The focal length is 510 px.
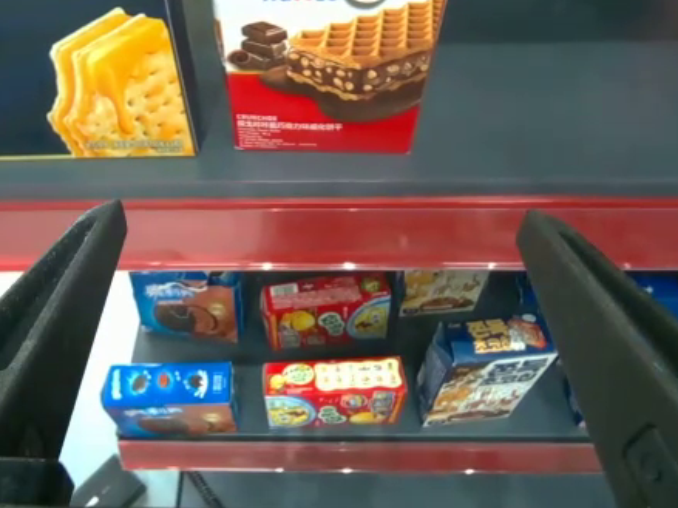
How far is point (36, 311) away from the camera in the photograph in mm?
86

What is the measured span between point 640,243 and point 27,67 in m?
0.30

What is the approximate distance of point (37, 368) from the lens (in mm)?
77

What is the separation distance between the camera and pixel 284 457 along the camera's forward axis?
1.719 feet

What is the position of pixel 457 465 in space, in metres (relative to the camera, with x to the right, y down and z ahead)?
(0.125, 0.226, 0.555)

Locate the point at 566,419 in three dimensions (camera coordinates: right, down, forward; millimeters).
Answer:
(235, 173, 555)

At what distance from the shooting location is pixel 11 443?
0.07 meters

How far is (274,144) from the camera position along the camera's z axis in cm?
24.6

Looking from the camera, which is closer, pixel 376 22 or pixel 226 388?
pixel 376 22

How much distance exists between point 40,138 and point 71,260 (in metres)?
0.17

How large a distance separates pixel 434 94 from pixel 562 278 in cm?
18.8

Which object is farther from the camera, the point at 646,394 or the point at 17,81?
the point at 17,81

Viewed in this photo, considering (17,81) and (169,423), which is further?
(169,423)

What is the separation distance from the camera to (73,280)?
0.09 metres

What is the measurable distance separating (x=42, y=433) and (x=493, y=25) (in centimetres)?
32.6

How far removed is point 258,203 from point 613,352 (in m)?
0.17

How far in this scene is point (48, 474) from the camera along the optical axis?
6.4 centimetres

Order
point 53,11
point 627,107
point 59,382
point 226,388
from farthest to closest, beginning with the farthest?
1. point 226,388
2. point 627,107
3. point 53,11
4. point 59,382

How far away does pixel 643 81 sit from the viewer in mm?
291

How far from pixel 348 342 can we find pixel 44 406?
0.51 m

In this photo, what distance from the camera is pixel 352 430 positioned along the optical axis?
521 millimetres

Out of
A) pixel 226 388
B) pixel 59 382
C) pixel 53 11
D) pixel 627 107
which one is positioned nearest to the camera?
pixel 59 382

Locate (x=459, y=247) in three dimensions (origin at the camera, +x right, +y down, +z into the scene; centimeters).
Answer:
(5.9, -0.3, 26.0)
